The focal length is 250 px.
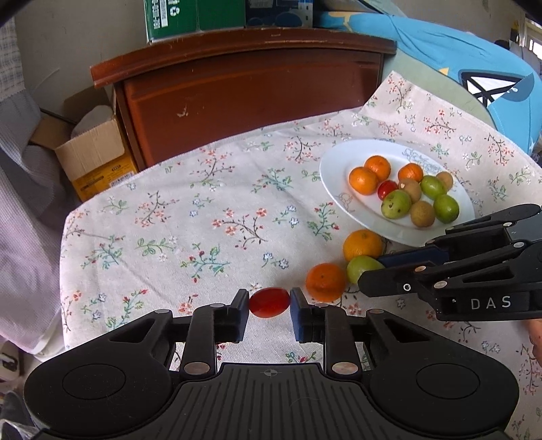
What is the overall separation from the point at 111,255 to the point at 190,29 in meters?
0.260

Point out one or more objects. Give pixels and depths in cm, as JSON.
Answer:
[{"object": "floral tablecloth", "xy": [210, 217], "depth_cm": 25.4}, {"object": "small red tomato", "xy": [270, 302], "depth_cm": 14.8}]

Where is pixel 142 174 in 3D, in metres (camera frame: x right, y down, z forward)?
(-0.172, -0.079, 0.297)

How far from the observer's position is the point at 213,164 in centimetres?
31.1

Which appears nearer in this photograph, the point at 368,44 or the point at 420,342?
the point at 420,342

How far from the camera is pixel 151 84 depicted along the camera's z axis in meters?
0.231

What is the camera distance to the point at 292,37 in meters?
0.257

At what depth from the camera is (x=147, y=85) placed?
229 mm

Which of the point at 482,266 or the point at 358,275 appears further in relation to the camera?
the point at 358,275

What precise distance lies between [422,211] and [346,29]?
1.551 feet

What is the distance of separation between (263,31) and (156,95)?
0.151 m

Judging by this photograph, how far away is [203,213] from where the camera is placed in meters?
0.258

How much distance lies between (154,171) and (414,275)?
0.310 meters

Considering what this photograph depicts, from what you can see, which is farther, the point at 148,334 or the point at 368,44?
the point at 368,44

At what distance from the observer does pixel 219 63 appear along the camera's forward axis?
0.830 ft

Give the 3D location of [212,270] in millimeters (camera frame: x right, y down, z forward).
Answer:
(-51, 31, 211)

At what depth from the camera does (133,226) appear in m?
0.246

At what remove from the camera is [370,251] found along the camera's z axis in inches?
7.58
